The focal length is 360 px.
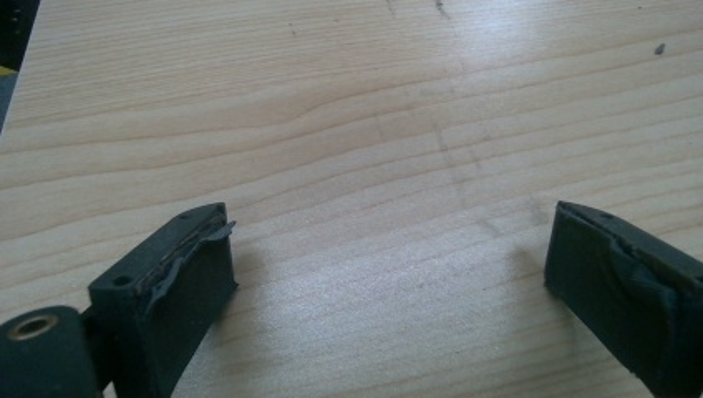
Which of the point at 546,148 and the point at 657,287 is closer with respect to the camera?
the point at 657,287

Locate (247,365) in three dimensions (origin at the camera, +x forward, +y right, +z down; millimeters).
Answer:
(91, -26, 42)

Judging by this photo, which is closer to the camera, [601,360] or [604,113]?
[601,360]

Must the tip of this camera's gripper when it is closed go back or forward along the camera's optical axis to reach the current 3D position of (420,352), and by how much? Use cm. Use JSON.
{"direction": "back", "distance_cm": 2.1}

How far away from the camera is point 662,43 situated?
142mm

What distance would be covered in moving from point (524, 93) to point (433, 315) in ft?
0.289

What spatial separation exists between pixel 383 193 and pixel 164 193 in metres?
0.068

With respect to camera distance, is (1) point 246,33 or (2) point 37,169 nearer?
(2) point 37,169

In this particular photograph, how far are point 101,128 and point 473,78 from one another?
13.4 centimetres

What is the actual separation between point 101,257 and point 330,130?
0.079 m

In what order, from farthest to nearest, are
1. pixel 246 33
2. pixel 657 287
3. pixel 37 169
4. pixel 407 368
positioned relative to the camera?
1. pixel 246 33
2. pixel 37 169
3. pixel 407 368
4. pixel 657 287

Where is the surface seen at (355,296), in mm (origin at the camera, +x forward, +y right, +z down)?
(98, 1, 26)

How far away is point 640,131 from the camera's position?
0.402 ft

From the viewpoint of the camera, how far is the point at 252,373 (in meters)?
0.090

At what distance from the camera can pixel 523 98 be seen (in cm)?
12.9

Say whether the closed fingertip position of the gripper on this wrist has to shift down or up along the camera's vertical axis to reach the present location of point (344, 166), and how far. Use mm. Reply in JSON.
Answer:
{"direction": "up", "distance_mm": 18}

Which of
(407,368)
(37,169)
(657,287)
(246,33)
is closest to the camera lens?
(657,287)

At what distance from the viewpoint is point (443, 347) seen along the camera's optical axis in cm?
9.3

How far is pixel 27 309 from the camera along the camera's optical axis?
0.317 feet

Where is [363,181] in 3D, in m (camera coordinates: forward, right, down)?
(0.114, 0.004, -0.006)

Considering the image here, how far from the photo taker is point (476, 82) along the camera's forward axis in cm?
13.3

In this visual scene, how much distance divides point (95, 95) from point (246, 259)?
0.089 meters

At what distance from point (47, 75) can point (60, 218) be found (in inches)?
2.56

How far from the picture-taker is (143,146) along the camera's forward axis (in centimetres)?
12.0

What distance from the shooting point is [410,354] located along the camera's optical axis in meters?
0.092

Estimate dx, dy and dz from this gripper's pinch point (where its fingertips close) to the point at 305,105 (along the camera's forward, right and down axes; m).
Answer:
(0.015, -0.026, -0.041)

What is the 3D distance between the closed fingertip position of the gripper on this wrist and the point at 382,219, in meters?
0.005
